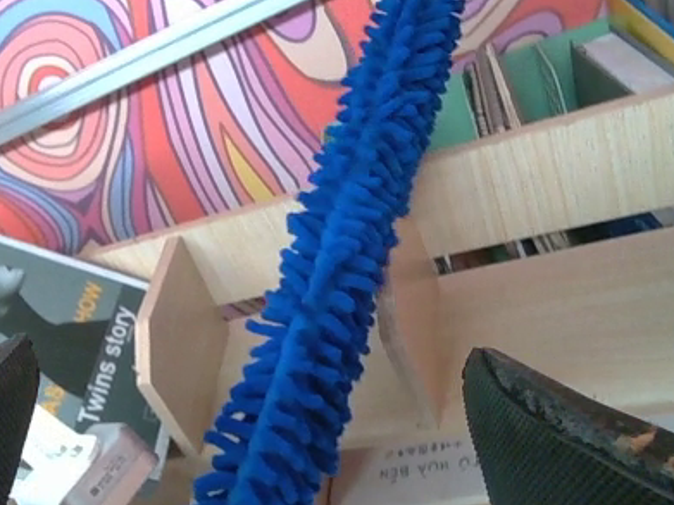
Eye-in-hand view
Input: Give me the range from the camera to point (176,154). No need to be exact.
Output: 820 mm.
Input: Distance from camera: which is greater, point (311,169) or point (671,373)?
Output: Point (311,169).
Input: Estimate how far from the lens point (11,357) is. No need to be exact.
Output: 128 mm.
Input: Please tell me whether point (461,476) or point (142,445) is farther from the camera.
Output: Point (461,476).
Input: How far off is point (76,459) from whoever took this picture? No need to be exact.
Output: 259 mm.
Input: How far off is point (176,154) from point (76,459)? No need to be exact.
Output: 603 mm.
